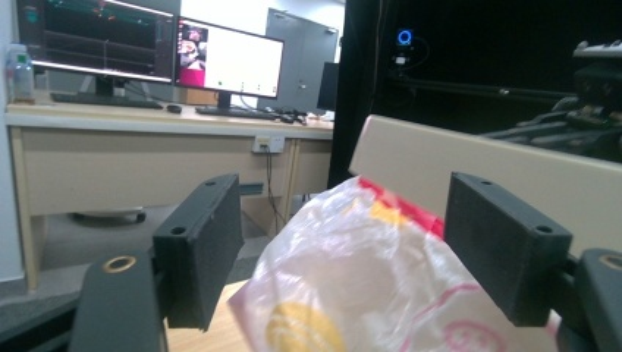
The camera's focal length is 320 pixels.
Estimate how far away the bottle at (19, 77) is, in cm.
108.1
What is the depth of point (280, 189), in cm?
176.9
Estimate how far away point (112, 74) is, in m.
1.49
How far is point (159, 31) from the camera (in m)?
1.54
